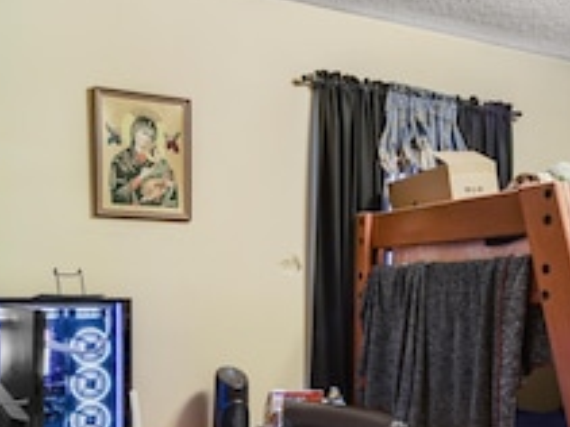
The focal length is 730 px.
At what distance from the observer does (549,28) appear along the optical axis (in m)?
3.41

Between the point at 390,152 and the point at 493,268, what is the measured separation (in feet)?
3.68

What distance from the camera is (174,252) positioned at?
296 centimetres

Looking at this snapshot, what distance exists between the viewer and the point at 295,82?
3.23m

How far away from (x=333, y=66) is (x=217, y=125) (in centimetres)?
62

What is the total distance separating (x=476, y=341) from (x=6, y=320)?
141cm

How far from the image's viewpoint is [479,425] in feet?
7.41

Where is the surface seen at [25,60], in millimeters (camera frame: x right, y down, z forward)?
(-917, -532, 2787)

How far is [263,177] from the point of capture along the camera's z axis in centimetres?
315

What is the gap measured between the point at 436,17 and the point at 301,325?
59.7 inches

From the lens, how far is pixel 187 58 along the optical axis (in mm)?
3048

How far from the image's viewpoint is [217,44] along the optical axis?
10.2 feet

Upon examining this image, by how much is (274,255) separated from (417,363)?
2.81 ft

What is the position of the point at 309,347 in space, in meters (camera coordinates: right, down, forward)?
(0.12, 0.60, 3.15)

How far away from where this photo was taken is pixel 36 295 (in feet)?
8.78

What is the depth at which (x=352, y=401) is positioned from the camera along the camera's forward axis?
10.1 feet

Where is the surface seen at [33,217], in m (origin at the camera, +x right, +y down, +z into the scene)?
(-0.90, 0.03, 2.75)

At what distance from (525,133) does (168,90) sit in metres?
1.85
